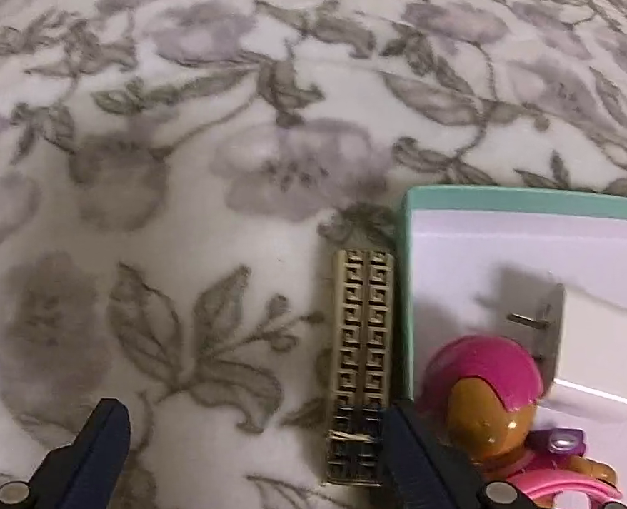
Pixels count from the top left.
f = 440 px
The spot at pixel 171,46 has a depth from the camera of 0.219 metres.
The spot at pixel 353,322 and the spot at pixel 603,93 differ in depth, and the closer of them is the spot at pixel 353,322.
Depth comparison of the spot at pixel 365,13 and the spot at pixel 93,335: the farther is the spot at pixel 365,13.
